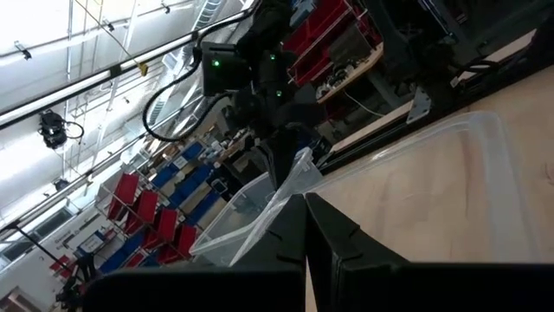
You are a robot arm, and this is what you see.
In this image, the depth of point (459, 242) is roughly 299 millimetres.
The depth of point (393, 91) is 2743 millimetres.
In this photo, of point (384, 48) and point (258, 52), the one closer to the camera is point (258, 52).
